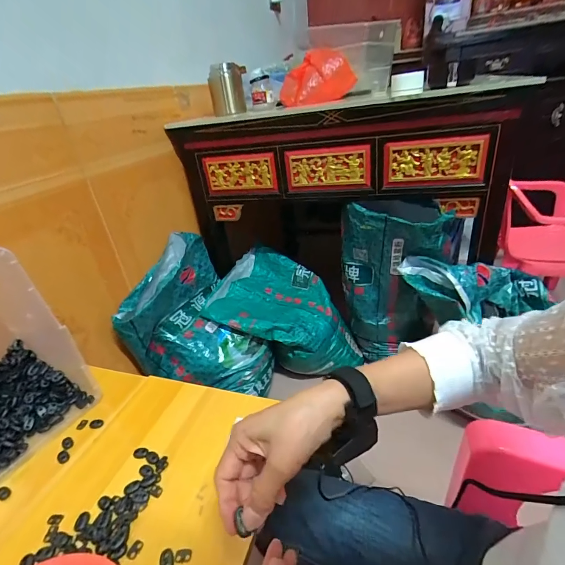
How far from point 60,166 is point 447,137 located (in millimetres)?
934

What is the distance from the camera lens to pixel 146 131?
3.270 ft

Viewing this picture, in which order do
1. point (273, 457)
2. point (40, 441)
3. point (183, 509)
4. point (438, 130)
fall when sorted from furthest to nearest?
point (438, 130) → point (40, 441) → point (183, 509) → point (273, 457)

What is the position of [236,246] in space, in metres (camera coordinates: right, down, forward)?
(-0.176, -0.138, 1.280)

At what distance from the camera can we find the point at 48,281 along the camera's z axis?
74.8 centimetres

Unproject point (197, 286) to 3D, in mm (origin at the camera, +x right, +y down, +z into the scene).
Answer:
(-293, 12, 1155)

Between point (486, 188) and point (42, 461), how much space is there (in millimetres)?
1074

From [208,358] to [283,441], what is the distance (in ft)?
2.703

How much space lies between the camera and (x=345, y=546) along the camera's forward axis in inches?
17.57

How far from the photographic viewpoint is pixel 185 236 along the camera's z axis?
3.777 ft

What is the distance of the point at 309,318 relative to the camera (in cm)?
114.1

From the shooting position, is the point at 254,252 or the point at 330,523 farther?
the point at 254,252

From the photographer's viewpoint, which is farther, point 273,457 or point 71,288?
point 71,288

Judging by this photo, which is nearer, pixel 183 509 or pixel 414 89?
pixel 183 509

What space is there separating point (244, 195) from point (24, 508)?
0.911 meters

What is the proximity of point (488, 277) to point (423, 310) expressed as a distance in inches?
9.34

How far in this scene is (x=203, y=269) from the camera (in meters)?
1.166

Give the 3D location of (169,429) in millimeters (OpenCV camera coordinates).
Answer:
(-175, 228, 522)

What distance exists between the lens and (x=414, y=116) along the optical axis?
32.15 inches

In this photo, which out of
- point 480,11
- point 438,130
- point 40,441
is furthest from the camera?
point 480,11

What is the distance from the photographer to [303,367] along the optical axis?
1.177 m

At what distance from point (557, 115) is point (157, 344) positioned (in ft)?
6.006

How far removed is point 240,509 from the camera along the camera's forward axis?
0.938 ft
